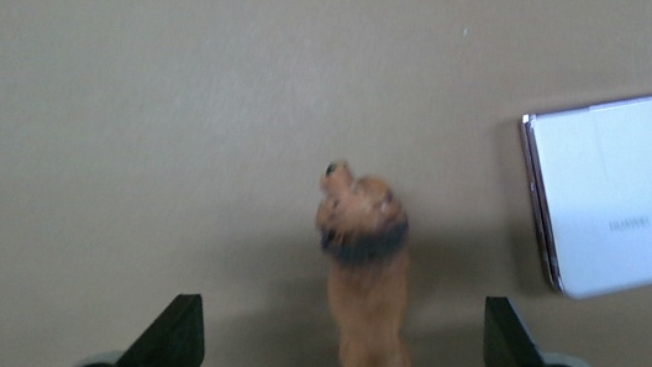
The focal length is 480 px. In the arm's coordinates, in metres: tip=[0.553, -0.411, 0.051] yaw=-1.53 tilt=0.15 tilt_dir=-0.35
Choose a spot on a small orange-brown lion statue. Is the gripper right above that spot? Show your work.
Small orange-brown lion statue: pixel (367, 299)
Where the gripper would land: (345, 302)
Error right in the picture ≈ 0.008 m
Error up in the picture ≈ 0.002 m
Picture right, in the arm's axes = (cos(yaw), sin(yaw)) = (cos(-1.53), sin(-1.53)) = (0.041, -0.999)
Picture up, in the arm's axes = (-sin(yaw), cos(yaw)) = (0.999, 0.041)
Move = error right × picture right + error up × picture up = 0.008 × (0.041, -0.999) + 0.002 × (0.999, 0.041) = (0.002, -0.008) m
New position = tip + move = (0.553, -0.411) + (0.002, -0.008) = (0.555, -0.419) m
Distance to move = √(0.002² + (-0.008)²) = 0.008 m
Lined up (within 0.02 m)? 0.008 < 0.02, so yes
